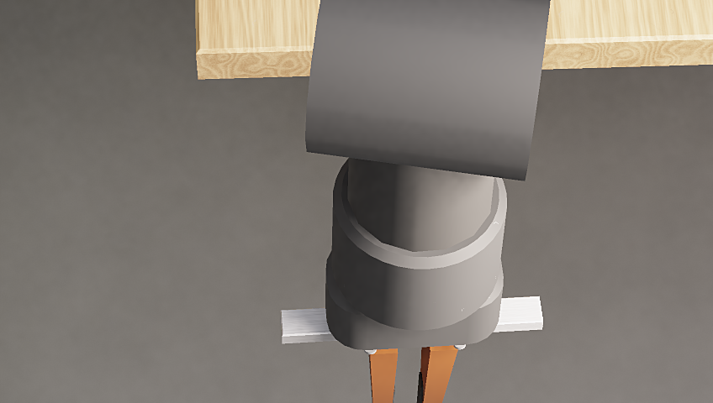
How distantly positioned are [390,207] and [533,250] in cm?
109.8

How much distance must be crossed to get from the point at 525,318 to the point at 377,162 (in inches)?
5.32

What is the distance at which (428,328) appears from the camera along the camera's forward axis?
33.67 inches

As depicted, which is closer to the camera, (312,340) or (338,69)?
(338,69)

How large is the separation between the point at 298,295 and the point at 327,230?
0.063 m

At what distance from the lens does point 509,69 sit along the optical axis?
75.1 cm

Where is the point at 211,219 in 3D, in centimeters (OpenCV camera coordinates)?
(-11.7, 1.5, 190.8)

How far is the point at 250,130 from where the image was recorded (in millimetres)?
1948

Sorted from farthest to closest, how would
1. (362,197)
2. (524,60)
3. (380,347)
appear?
(380,347)
(362,197)
(524,60)

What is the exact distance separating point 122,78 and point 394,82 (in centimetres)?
123.5

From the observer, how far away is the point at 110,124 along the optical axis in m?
1.948

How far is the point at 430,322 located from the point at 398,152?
0.334ft

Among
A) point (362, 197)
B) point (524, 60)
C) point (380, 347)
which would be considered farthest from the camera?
point (380, 347)

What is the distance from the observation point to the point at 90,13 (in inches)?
78.69

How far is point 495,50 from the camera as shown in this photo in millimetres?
751

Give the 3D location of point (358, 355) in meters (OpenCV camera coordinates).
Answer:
(0.002, 0.121, 1.854)

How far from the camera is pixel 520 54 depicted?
2.464 ft

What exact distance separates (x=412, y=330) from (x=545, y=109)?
3.605ft

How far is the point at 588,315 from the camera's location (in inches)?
73.77

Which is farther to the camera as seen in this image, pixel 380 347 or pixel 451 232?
pixel 380 347

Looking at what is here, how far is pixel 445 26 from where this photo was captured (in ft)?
2.472

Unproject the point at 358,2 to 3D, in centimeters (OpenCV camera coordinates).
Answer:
(0.1, -6.4, 75.7)

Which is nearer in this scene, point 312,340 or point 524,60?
point 524,60
